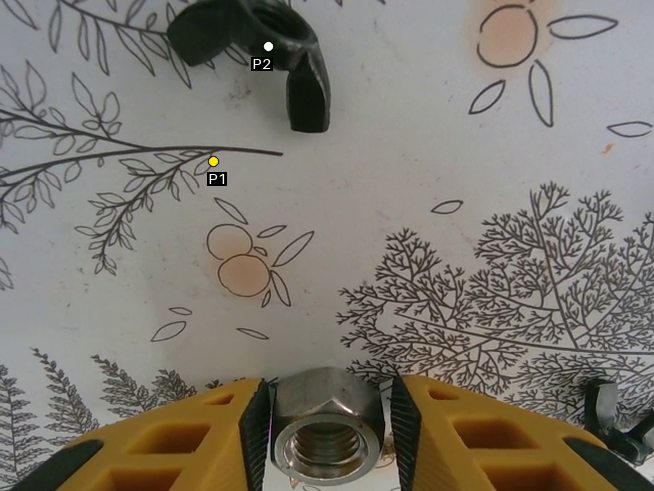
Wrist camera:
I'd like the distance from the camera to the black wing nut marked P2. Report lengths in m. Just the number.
0.06
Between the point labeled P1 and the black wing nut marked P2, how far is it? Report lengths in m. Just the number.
0.02
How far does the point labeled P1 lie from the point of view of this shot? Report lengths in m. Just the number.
0.07
